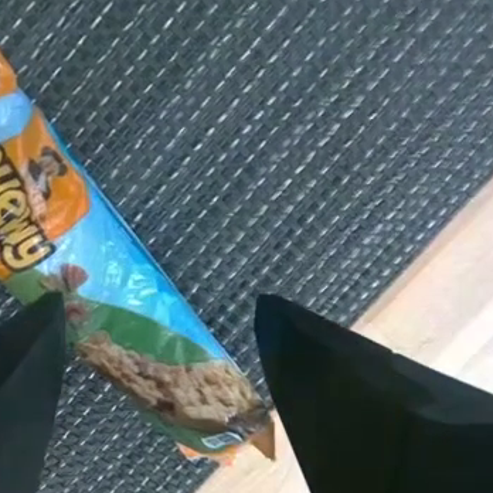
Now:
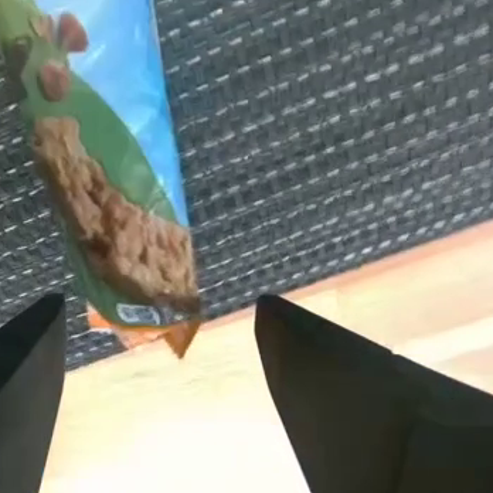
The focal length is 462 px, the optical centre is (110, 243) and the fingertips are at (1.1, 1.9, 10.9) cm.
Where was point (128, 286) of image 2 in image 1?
[203, 424]
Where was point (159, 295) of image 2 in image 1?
[229, 420]
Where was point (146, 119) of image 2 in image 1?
[149, 298]
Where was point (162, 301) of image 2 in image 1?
[234, 423]
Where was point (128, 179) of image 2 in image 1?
[160, 349]
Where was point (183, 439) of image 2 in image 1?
out of view
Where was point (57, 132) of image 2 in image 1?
[94, 345]
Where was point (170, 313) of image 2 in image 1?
[246, 429]
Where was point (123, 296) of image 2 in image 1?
[203, 433]
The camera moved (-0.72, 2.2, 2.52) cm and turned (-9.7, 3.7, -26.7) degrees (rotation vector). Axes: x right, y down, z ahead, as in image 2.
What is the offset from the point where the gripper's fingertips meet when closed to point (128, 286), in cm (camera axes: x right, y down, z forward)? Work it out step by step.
In image 1: (203, 424)
Lens distortion: small
Without the rotation = (203, 424) rotated by (9.7, -3.7, 26.7) degrees = (101, 355)
Disparity in y = 355 - 286 = 69 px
Pixels from centre = 355 - 243 = 112 px
Depth = (focal length * move down - pixels from centre * move ahead) / disparity = (462 * 2.2 - 112 * 2.52) / 69 = (1016.4 - 282.24) / 69 = 734.16 / 69 = 10.6 cm
Right of the camera = (x - centre x) * depth / focal length = (128 - 110) * 10.6 / 462 = 0.4 cm
Down from the camera = (y - centre y) * depth / focal length = (286 - 243) * 10.6 / 462 = 1.0 cm
Offset = (right, down, depth) - fingertips = (0.4, 1.0, 10.6) - (1.1, 1.9, 10.9) = (-0.7, -0.9, -0.3) cm
Between the fingers? yes
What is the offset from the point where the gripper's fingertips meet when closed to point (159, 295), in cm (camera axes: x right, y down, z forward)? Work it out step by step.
In image 1: (229, 420)
Lens distortion: small
Without the rotation = (229, 420) rotated by (9.7, -3.7, 26.7) degrees = (124, 362)
Disparity in y = 362 - 295 = 67 px
Pixels from centre = 362 - 243 = 119 px
Depth = (focal length * move down - pixels from centre * move ahead) / disparity = (462 * 2.2 - 119 * 2.52) / 67 = (1016.4 - 299.88) / 67 = 716.52 / 67 = 10.7 cm
Right of the camera = (x - centre x) * depth / focal length = (159 - 110) * 10.7 / 462 = 1.1 cm
Down from the camera = (y - centre y) * depth / focal length = (295 - 243) * 10.7 / 462 = 1.2 cm
Offset = (right, down, depth) - fingertips = (1.1, 1.2, 10.7) - (1.1, 1.9, 10.9) = (0.0, -0.7, -0.2) cm
Between the fingers? yes
